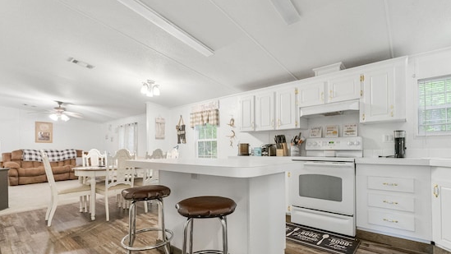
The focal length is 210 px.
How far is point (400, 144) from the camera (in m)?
2.553
